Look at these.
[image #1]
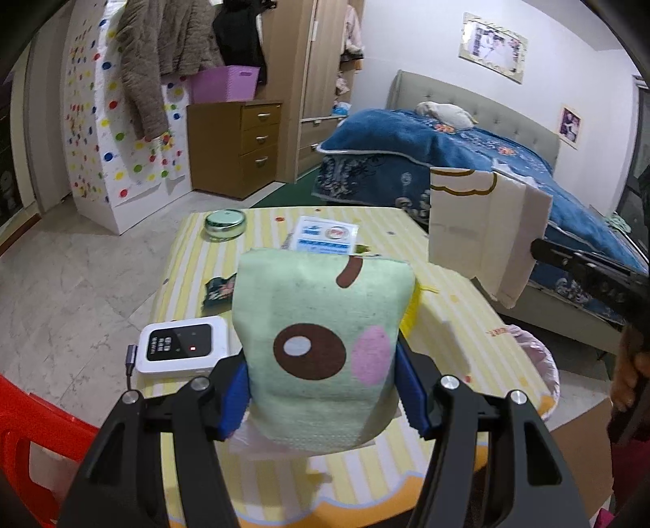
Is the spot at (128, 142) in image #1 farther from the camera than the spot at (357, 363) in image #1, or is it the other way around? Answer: The spot at (128, 142) in image #1.
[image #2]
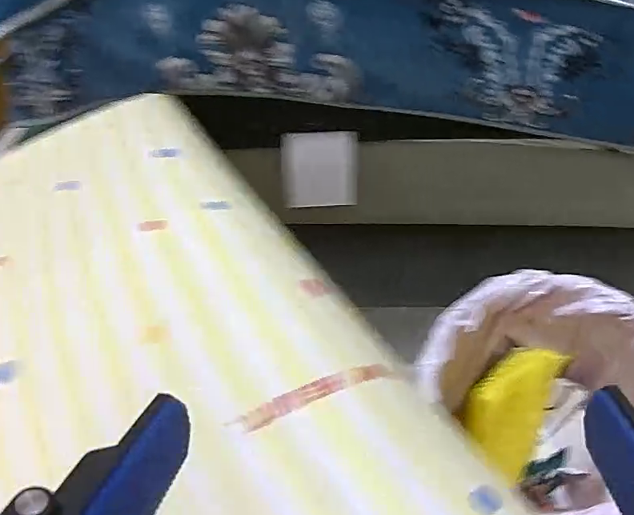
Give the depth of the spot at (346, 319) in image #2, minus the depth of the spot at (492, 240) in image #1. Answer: 9.4 cm.
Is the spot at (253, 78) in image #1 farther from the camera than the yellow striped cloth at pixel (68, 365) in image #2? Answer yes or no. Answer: Yes.
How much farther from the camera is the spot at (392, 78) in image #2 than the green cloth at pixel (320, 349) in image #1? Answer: 41.9 cm.
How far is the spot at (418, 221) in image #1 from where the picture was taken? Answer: 63.9 cm.
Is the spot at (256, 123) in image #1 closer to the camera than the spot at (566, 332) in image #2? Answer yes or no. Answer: No.
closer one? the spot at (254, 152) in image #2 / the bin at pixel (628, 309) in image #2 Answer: The bin at pixel (628, 309) in image #2.
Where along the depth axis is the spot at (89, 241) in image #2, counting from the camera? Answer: 30.2 cm.
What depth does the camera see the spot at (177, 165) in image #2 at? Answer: 36.1 cm.
